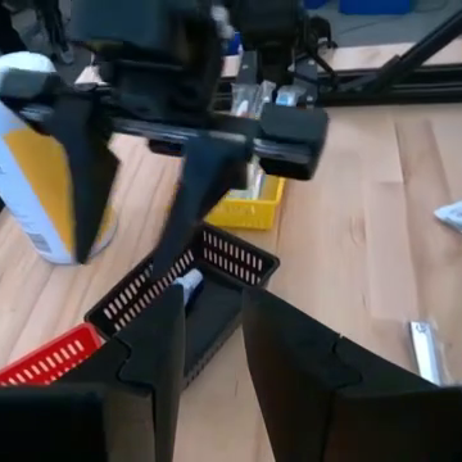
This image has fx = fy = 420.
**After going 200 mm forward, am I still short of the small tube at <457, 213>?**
Yes

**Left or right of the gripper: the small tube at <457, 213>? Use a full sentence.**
To line up with the small tube at <457, 213>, the gripper must shift right.

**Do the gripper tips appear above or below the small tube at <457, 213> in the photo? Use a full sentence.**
In the photo, the gripper tips are below the small tube at <457, 213>.

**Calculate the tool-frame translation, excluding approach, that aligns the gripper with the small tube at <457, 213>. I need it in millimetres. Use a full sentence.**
The gripper should go 280 mm to the right and 70 mm down.

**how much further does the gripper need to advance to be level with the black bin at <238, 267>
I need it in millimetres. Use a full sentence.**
The along-axis distance from the fingertips to the black bin at <238, 267> works out to 289 mm.

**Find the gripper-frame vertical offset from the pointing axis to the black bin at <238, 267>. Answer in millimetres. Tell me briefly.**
The gripper should go 120 mm down.

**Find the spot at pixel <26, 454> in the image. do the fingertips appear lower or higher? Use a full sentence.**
The fingertips are higher in the image.

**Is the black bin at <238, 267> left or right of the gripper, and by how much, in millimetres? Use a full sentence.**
The sideways correction needed to align the end effector with the black bin at <238, 267> is 51 mm to the right.

